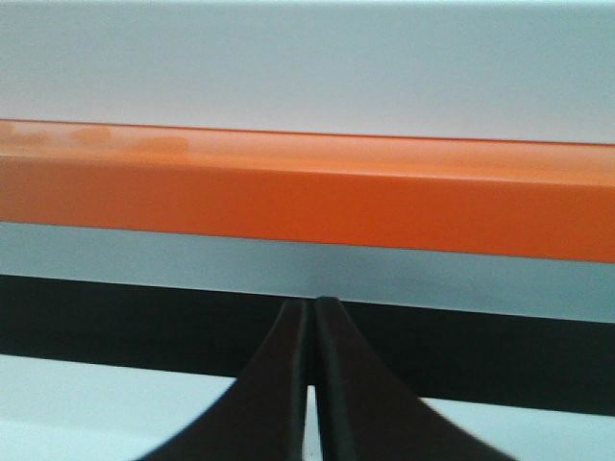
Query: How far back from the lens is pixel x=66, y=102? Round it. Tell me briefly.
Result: 14 cm or so.
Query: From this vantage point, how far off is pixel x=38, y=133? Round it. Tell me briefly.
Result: I'd say 14 cm.
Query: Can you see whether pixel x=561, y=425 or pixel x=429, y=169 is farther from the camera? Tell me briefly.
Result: The farther one is pixel x=561, y=425.
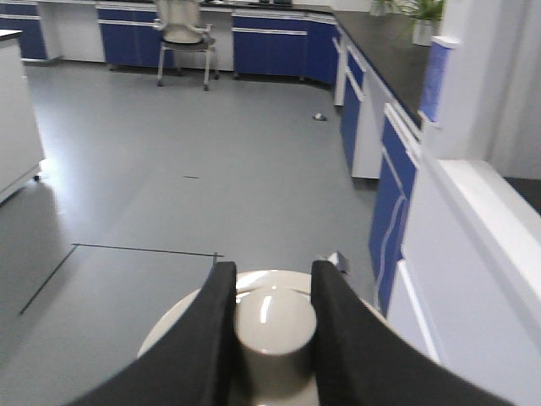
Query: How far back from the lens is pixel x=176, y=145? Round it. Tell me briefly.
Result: 290 cm or so.
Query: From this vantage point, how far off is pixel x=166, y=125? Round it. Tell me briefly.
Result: I'd say 325 cm.
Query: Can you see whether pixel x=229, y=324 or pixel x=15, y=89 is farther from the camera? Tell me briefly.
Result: The farther one is pixel x=15, y=89.
